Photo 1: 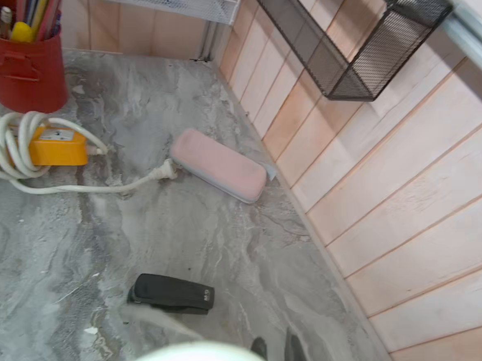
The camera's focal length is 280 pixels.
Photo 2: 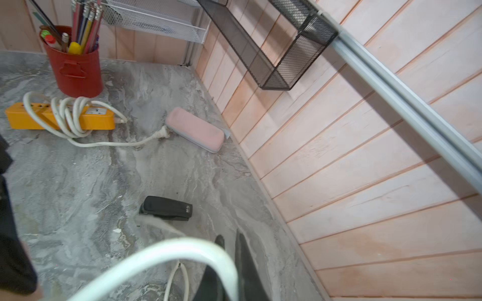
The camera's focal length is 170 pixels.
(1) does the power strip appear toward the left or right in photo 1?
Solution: Left
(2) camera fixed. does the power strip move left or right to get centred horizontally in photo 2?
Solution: Right
